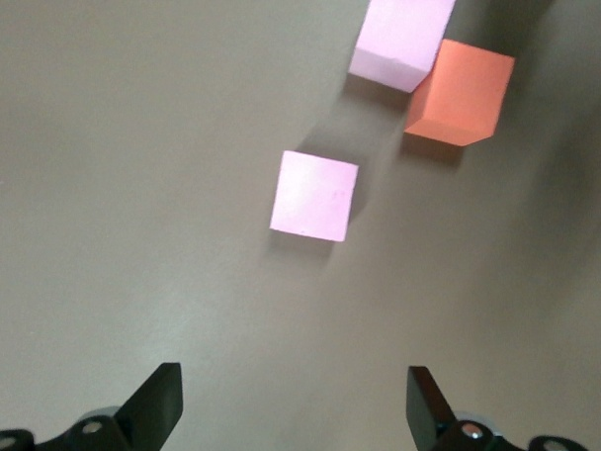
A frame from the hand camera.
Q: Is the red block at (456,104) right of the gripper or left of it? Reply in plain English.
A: Easy: right.
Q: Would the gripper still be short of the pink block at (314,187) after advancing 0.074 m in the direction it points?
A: Yes.
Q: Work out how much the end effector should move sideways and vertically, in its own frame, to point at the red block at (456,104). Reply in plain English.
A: The in-plane displacement from the gripper axis to the red block at (456,104) amounts to 0.118 m to the right and 0.158 m up.
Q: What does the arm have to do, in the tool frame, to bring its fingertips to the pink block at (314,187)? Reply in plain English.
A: You'd move 0.006 m to the right, 0.093 m up and 0.149 m forward.
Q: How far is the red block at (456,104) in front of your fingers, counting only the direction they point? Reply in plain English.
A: Looks like 0.152 m.
